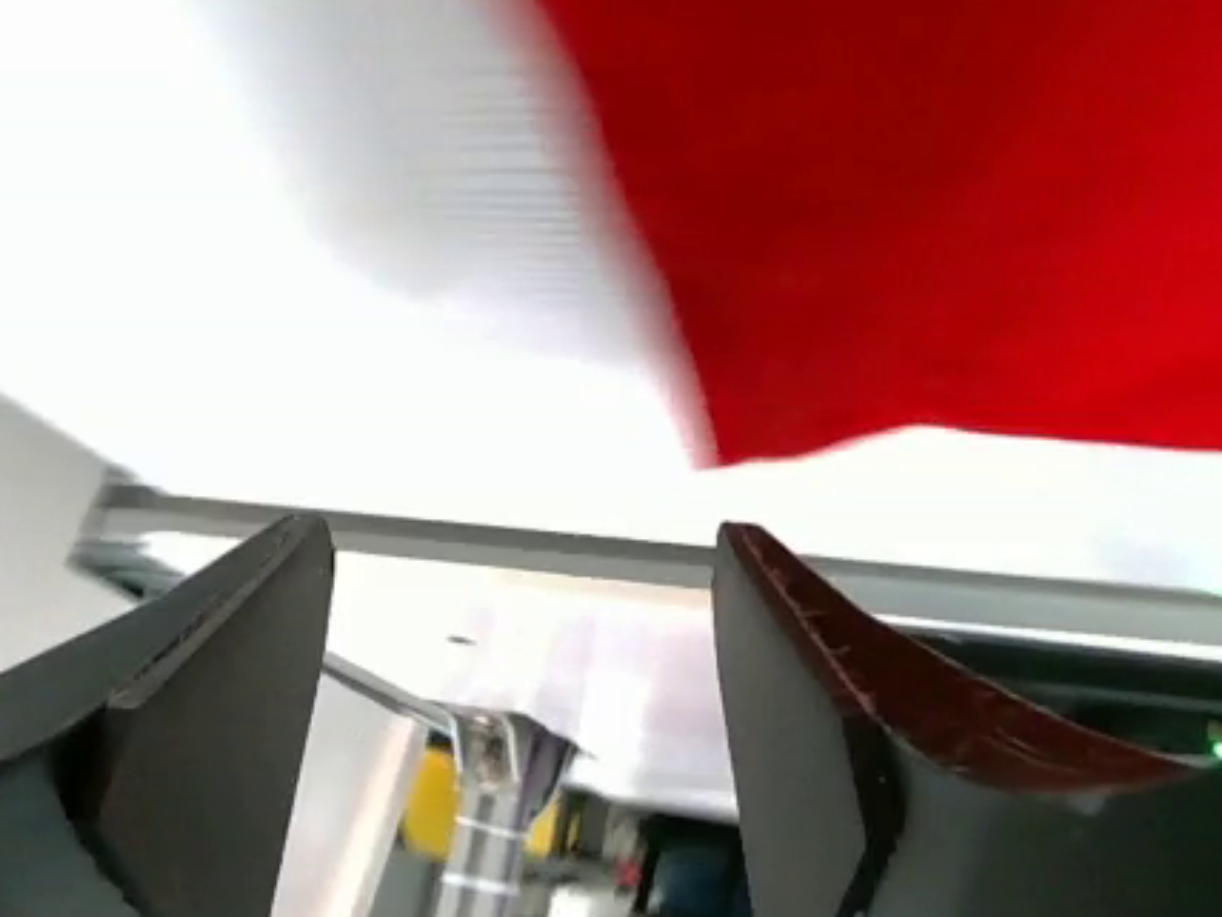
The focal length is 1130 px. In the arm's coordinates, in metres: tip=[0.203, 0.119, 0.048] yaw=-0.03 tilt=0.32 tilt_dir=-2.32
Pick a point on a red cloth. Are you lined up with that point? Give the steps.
Red cloth: pixel (1032, 69)
Going straight down, the gripper lands at: (577, 302)
Gap right in the picture ≈ 0.044 m
Gap up in the picture ≈ 0.061 m
Picture right, in the arm's axes = (cos(yaw), sin(yaw)) = (cos(-0.03), sin(-0.03)) = (1.000, -0.030)
Picture up, in the arm's axes = (-sin(yaw), cos(yaw)) = (0.030, 1.000)
Move = gap right · picture right + gap up · picture up = 0.044 · (1.000, -0.030) + 0.061 · (0.030, 1.000) = (0.046, 0.060) m
New position = tip + move = (0.203, 0.119) + (0.046, 0.060) = (0.249, 0.179) m
Length of the move = √(0.046² + 0.060²) = 0.076 m
Lined up (within 0.02 m)? 0.076 ≥ 0.02, so no
